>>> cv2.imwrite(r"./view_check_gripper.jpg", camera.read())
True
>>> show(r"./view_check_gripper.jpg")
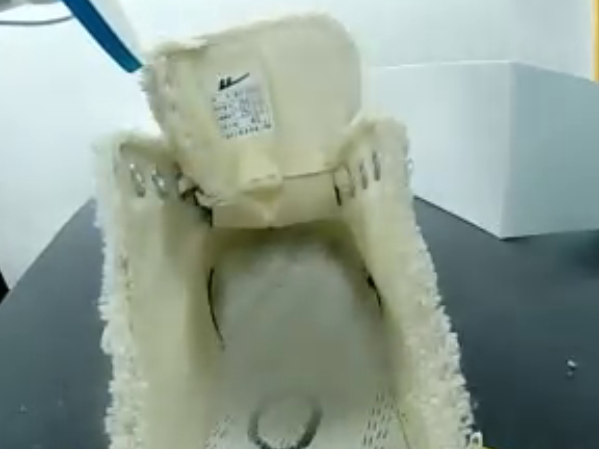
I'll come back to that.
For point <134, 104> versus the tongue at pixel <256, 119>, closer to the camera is the tongue at pixel <256, 119>.
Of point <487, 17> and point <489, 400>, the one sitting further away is point <487, 17>.
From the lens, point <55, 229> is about 1.457 metres away.
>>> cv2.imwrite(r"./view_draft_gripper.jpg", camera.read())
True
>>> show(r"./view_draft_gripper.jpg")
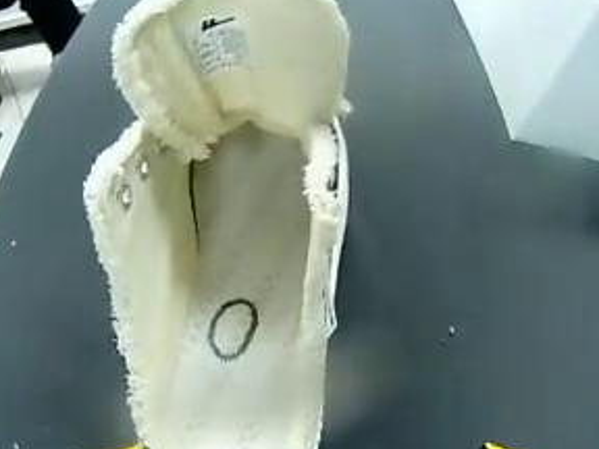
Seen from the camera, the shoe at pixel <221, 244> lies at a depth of 0.235 metres.
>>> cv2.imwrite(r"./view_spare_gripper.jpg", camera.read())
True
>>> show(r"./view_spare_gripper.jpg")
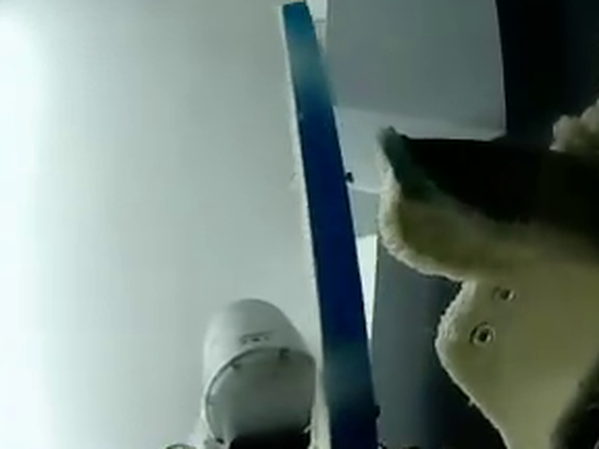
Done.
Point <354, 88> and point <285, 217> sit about 1.265 metres from each other.
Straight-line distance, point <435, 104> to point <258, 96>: 1.337 metres.
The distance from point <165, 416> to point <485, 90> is 1.564 metres.
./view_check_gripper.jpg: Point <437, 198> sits 0.414 metres from the camera.
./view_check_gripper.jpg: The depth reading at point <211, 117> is 0.161 metres.
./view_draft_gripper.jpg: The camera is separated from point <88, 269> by 0.233 metres.
